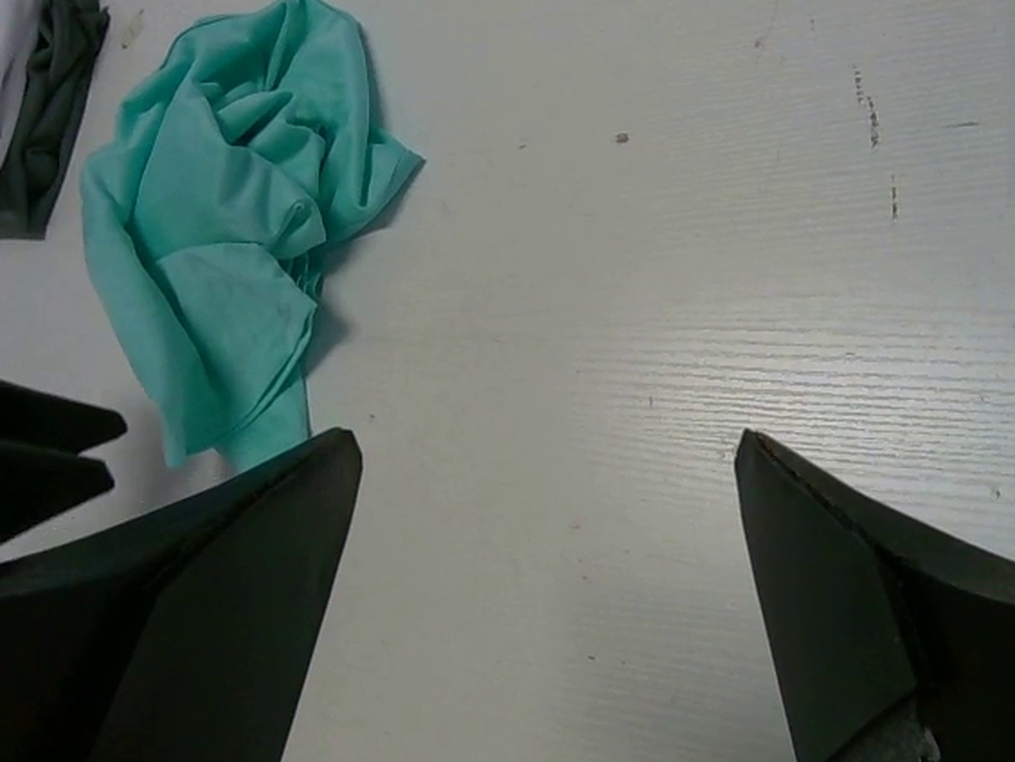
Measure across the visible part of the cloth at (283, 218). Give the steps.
Real size ~ 18.5 cm
Endpoints: (100, 296), (420, 161)
Size in the image = sqrt((420 - 100)**2 + (296 - 161)**2) = 347 px
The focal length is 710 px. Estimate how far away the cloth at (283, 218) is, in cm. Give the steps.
Depth = focal length * real size / size in the image = 710 * 18.5 / 347 = 37.9 cm
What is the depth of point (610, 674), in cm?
28.0
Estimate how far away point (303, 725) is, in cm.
34.0
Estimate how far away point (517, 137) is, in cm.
36.3
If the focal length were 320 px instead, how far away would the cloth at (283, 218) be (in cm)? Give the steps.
Depth = focal length * real size / size in the image = 320 * 18.5 / 347 = 17.1 cm
